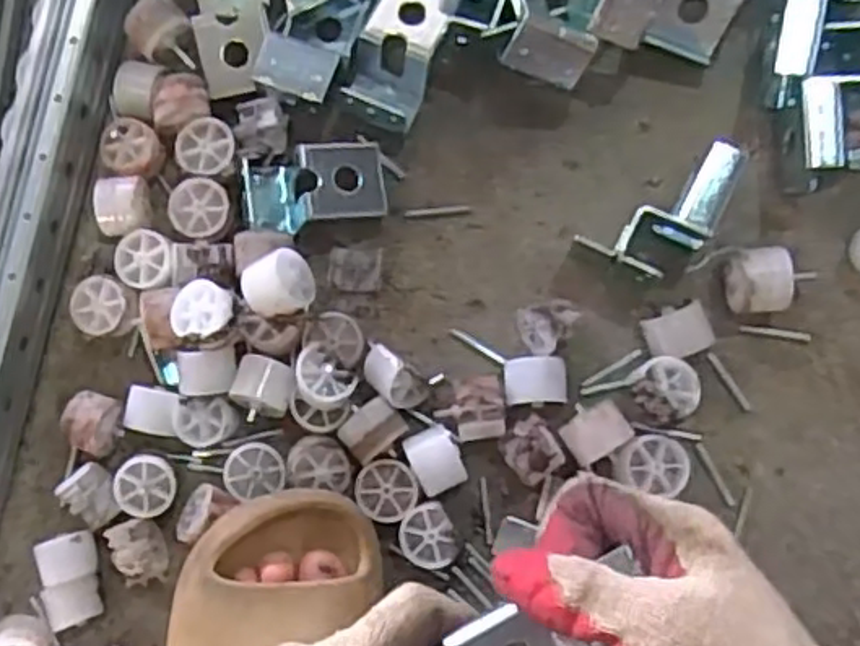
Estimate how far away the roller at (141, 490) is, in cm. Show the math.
Edges: (112, 486), (178, 486)
True size ≈ 3.8 cm
Size in pixels = 178 - 112 = 66 px
Focal length ≈ 920 px
Depth = focal length * true size / size in pixels = 920 * 3.8 / 66 = 53.0 cm
